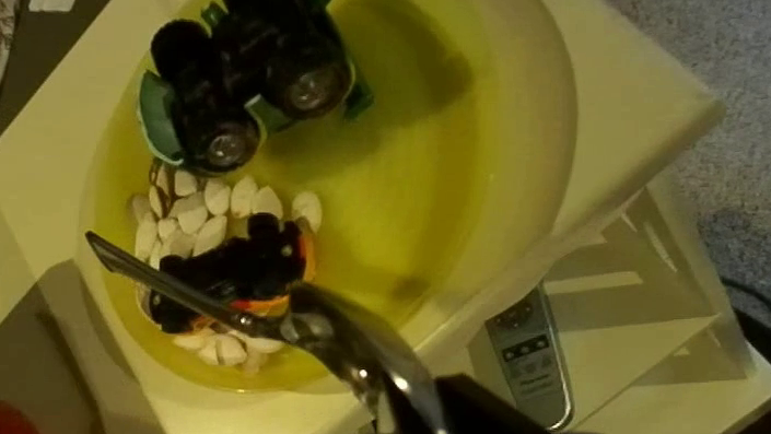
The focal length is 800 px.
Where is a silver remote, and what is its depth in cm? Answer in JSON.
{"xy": [520, 328], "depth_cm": 60.4}
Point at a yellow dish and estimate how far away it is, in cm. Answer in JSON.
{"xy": [412, 183], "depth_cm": 29.4}
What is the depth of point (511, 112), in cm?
28.1
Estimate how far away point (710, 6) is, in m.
1.381
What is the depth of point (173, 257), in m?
0.294
